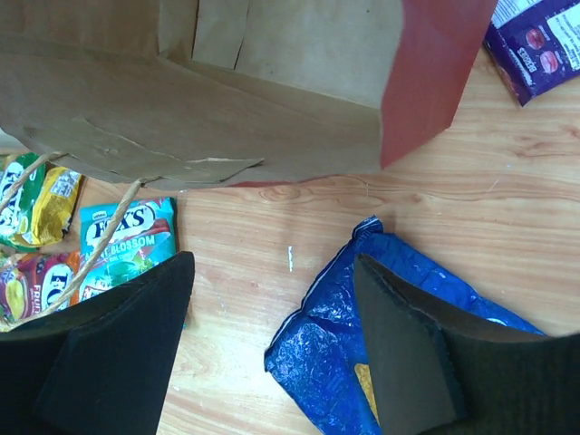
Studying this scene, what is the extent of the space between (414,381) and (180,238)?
1.186 feet

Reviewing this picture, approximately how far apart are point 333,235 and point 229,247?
0.114m

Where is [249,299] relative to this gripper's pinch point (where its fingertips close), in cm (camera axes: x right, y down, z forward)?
(-3.3, 6.8, 21.8)

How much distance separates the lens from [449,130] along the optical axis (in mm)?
334

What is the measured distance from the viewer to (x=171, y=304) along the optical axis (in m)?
0.120

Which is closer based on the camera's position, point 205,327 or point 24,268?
point 205,327

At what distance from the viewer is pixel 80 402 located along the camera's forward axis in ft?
0.225

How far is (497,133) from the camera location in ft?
1.046

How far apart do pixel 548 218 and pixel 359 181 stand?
6.45 inches

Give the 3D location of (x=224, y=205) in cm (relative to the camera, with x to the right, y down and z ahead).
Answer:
(-7.1, -1.1, 39.6)

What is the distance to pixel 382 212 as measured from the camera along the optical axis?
1.114 feet

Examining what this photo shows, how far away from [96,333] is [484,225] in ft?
1.047

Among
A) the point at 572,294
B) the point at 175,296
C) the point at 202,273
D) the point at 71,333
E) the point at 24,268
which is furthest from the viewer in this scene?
the point at 24,268

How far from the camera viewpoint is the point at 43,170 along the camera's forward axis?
0.472 meters

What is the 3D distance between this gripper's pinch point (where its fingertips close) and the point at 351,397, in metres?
0.210

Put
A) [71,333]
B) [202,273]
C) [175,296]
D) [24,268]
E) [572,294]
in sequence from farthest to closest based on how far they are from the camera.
[24,268] > [202,273] > [572,294] > [175,296] > [71,333]

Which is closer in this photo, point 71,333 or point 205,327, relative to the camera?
point 71,333

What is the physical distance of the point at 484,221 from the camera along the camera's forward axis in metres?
0.310

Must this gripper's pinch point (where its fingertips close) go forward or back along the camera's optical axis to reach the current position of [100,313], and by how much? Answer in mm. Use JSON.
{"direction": "back", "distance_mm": 67}

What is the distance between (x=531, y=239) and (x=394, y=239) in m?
0.114

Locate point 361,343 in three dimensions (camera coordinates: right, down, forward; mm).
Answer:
(61, 106, 292)

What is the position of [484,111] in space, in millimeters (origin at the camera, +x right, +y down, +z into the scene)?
(184, -96, 326)

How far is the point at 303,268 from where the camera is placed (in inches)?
13.98

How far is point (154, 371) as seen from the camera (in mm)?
105

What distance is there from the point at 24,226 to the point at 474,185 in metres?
0.525

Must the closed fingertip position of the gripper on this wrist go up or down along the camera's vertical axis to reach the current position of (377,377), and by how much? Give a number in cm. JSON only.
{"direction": "down", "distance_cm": 3.2}
